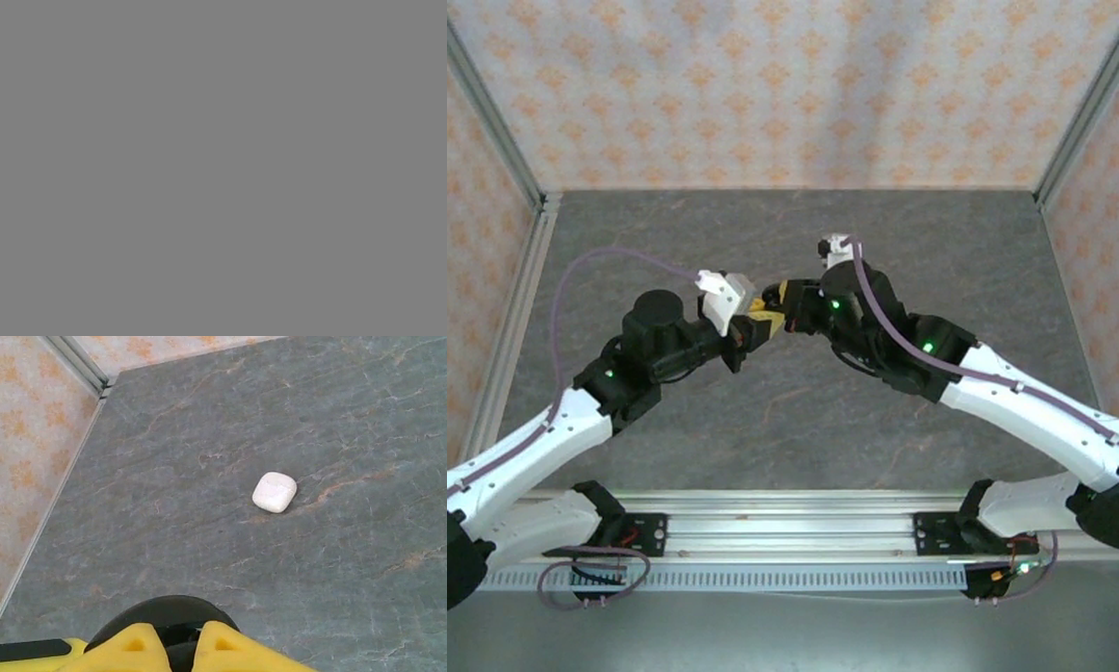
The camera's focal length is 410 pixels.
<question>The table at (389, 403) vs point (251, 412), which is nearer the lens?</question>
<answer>table at (389, 403)</answer>
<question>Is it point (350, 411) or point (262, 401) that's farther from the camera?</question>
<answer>point (262, 401)</answer>
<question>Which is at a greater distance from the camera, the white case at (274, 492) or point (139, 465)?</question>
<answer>point (139, 465)</answer>
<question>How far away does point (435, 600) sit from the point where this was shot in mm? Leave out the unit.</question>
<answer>362</answer>
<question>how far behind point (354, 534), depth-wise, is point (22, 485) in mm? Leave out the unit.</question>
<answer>290</answer>
